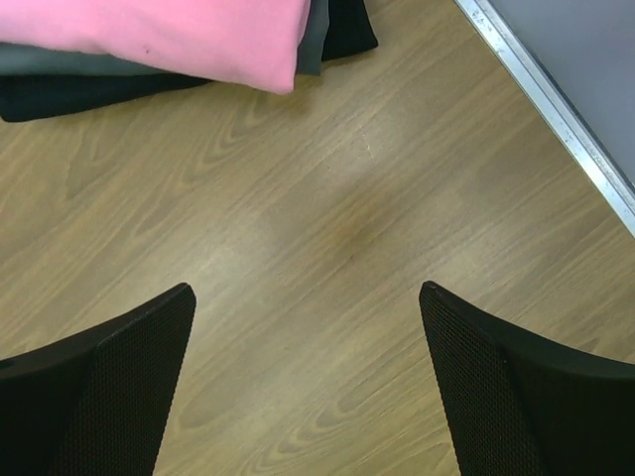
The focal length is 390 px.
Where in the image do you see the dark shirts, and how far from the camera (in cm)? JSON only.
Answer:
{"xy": [69, 97], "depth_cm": 26.1}

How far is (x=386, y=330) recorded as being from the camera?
296mm

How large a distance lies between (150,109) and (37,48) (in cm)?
7.4

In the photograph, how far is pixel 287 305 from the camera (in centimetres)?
30.1

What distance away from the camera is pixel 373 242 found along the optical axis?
287 mm

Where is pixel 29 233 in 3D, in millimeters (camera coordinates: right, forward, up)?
(-237, 313, 5)

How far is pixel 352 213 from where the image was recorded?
0.936 feet

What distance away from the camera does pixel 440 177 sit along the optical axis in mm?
275

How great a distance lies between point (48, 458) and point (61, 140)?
0.974 ft

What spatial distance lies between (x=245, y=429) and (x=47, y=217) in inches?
9.30

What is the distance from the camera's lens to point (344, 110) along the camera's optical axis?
27.5cm

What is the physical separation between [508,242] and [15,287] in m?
0.394

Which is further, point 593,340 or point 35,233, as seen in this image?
point 35,233

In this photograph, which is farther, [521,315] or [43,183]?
[43,183]

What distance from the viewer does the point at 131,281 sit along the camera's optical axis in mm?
311

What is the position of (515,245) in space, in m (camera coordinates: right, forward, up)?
(0.140, 0.277, -0.004)

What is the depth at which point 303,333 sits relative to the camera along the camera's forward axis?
0.994ft

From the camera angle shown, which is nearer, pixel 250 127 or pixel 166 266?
pixel 250 127
